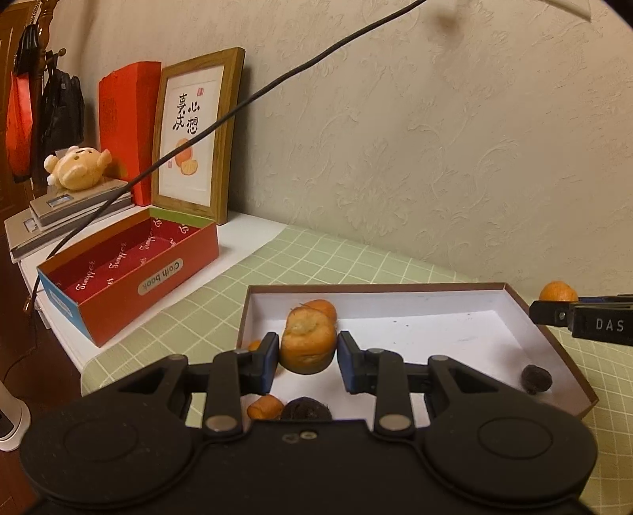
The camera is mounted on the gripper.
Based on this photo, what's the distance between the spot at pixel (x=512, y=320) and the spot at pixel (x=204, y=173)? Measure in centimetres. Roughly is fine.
Roughly 57 centimetres.
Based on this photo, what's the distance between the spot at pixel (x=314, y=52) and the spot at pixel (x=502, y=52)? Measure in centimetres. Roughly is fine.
Roughly 30 centimetres.
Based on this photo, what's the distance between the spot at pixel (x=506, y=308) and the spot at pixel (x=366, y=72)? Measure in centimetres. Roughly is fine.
Roughly 40 centimetres.
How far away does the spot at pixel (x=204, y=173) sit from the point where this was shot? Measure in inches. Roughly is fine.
Looks like 21 inches.
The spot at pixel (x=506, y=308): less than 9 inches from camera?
Nope
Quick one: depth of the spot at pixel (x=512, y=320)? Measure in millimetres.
Somewhere near 306 millimetres.
